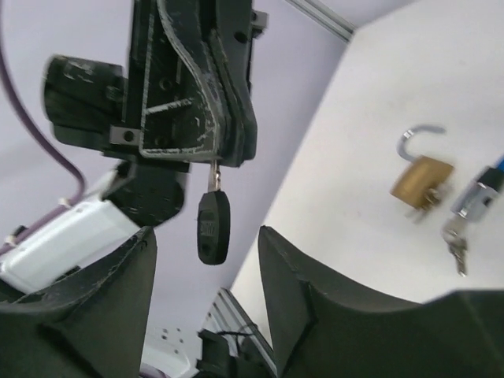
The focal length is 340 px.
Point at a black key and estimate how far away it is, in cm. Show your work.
Location: (214, 202)
Edge pixels: (213, 190), (213, 264)
Span in the image = 264 − 190 = 74 px
Actual span ≈ 2.9 cm
Distance from the camera = focal length × actual span ÷ span in the image = 340 × 2.9 ÷ 74 = 13.3 cm
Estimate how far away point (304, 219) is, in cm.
67.3
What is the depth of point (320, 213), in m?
0.63
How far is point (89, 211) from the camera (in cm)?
31.4
